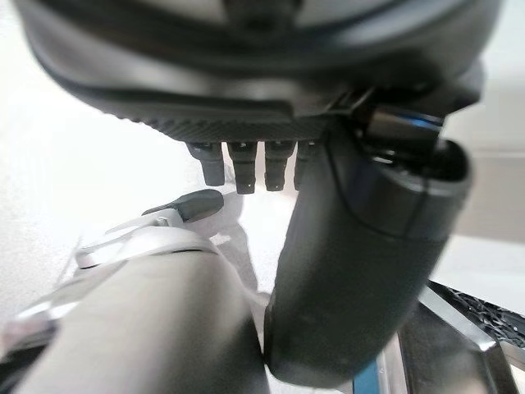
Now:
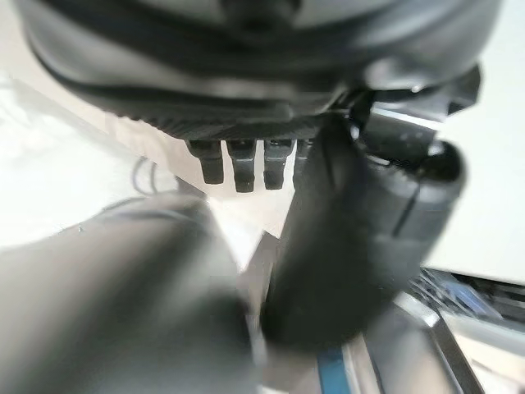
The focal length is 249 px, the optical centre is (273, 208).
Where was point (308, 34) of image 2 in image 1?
on the gripper
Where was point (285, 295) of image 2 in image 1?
on the gripper
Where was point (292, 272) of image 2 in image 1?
on the gripper
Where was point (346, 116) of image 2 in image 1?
on the gripper
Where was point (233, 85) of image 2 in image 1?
on the gripper
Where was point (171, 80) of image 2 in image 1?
on the gripper
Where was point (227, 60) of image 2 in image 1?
on the gripper
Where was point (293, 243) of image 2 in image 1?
on the gripper
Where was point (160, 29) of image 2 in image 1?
on the gripper
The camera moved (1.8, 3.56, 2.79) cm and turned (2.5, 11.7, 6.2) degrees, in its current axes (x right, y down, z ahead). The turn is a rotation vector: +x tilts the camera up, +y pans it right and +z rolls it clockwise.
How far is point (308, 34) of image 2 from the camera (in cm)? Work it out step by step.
Match in image 1: it moves with the camera, so can't triangulate
Estimated depth ~ 4.2 cm
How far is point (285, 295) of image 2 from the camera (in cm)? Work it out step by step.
Match in image 1: it moves with the camera, so can't triangulate
Estimated depth ~ 7.2 cm
